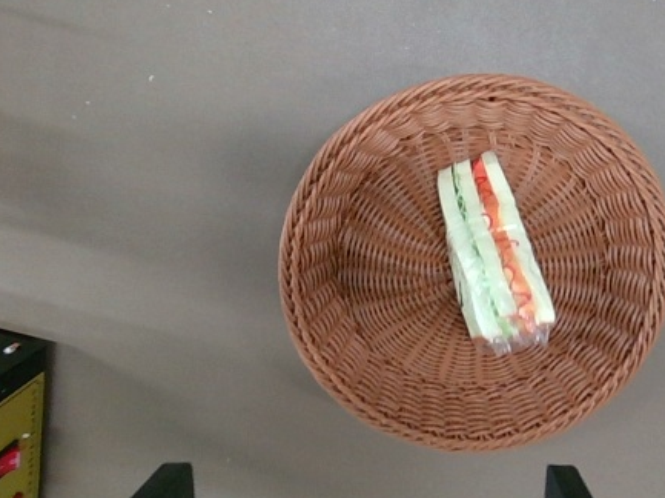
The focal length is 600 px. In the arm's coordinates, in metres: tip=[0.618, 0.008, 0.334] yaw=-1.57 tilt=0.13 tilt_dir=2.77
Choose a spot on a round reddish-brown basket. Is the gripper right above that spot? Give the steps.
Round reddish-brown basket: at (369, 292)
Where the gripper would land: (419, 231)
Gap right in the image ~ -0.042 m
Gap up in the image ~ -0.052 m
Image right, in the arm's axes = (cos(yaw), sin(yaw)) = (cos(-1.57), sin(-1.57)) = (0.001, -1.000)
Image up, in the arm's axes = (-sin(yaw), cos(yaw)) = (1.000, 0.001)
Move = gap right * image right + gap up * image up = -0.042 * (0.001, -1.000) + (-0.052) * (1.000, 0.001) = (-0.052, 0.042) m
Goal = tip + move = (0.618, 0.008) + (-0.052, 0.042) = (0.566, 0.050) m
Length of the move = sqrt((-0.052)**2 + 0.042**2) = 0.067 m
Lined up (within 0.02 m)? 0.067 >= 0.02, so no
